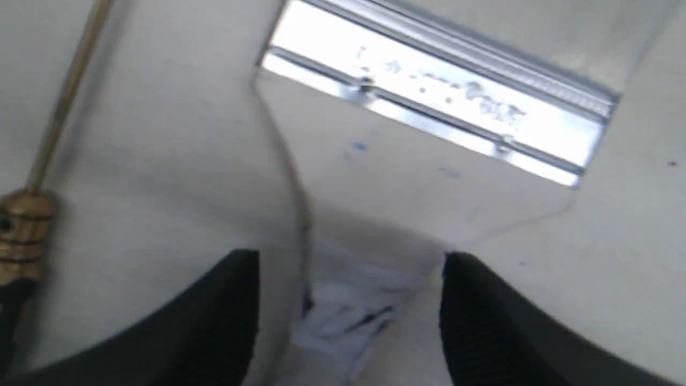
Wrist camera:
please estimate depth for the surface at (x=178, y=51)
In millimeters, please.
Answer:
The depth is 128 millimeters.
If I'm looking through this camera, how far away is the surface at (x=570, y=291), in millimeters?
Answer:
I'd say 144 millimeters.
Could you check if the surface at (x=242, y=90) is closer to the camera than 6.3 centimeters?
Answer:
Nope.
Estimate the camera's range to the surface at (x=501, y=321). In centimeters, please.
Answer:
About 8.4 centimeters.
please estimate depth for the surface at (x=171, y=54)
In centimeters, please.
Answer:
I'd estimate 12.8 centimeters.
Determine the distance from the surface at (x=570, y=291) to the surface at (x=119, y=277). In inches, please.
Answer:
Roughly 5.1 inches.
